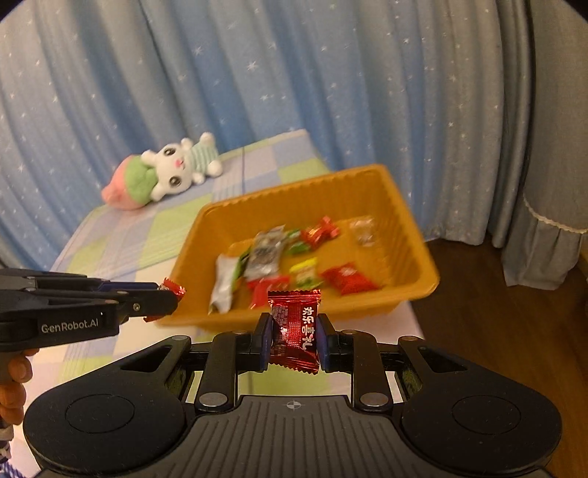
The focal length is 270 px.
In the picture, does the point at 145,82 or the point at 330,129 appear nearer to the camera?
the point at 145,82

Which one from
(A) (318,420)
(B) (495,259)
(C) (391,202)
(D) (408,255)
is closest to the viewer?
(A) (318,420)

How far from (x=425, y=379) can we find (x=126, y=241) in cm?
61.9

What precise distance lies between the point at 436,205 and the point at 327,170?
0.863 metres

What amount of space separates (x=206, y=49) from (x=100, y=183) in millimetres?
575

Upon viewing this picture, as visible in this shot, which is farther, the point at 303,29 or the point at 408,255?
the point at 303,29

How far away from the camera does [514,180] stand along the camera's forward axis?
835mm

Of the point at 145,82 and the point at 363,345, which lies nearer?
the point at 363,345

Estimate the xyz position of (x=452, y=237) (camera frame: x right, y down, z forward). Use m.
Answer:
(0.789, -0.084, 1.197)

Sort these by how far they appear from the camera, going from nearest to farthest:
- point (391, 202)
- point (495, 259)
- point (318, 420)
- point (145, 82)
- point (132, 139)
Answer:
point (318, 420), point (391, 202), point (145, 82), point (132, 139), point (495, 259)

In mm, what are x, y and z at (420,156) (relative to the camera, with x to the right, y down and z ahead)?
(482, -371, 917)

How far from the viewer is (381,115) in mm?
765

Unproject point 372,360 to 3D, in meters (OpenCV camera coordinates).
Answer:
(0.023, 0.031, 0.074)

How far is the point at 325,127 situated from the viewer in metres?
0.833

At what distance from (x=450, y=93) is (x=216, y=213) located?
945mm

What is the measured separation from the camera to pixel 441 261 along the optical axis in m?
1.166

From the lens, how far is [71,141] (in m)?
0.644

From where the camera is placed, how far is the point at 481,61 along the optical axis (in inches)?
23.95

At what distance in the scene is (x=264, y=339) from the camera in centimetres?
9.9

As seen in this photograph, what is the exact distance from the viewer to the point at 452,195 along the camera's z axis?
1.066 m

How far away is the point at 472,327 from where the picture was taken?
2.959ft

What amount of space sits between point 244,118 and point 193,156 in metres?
0.263

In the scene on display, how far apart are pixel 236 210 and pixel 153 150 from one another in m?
0.537
